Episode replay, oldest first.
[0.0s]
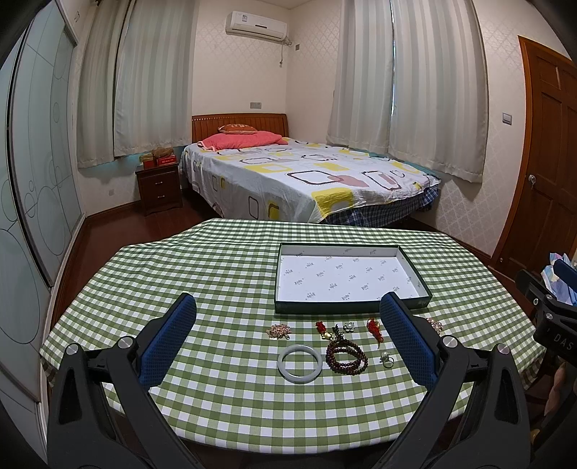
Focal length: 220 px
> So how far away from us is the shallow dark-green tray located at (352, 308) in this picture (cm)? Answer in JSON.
{"value_cm": 39.0}
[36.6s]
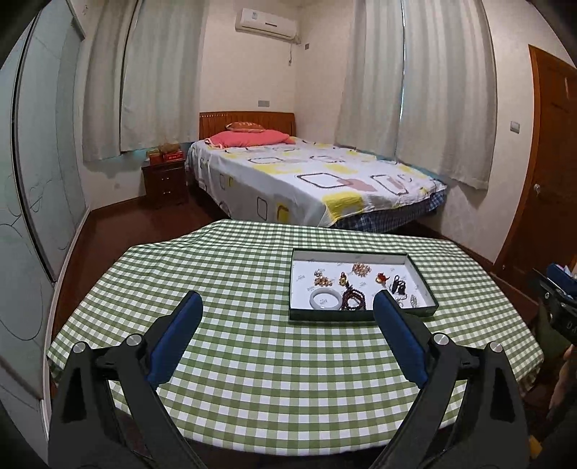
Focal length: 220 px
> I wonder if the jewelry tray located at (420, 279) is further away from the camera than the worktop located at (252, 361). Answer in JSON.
{"value": true}
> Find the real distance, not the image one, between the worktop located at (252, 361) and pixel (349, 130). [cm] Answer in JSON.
{"value_cm": 234.2}
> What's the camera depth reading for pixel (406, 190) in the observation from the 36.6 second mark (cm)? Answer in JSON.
{"value_cm": 125.2}
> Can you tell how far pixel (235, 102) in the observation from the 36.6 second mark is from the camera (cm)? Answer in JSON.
{"value_cm": 237.1}
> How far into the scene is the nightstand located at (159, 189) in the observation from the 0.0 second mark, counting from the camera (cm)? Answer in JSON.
{"value_cm": 193.6}
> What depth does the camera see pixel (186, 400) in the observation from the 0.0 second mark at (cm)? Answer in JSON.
{"value_cm": 22.4}
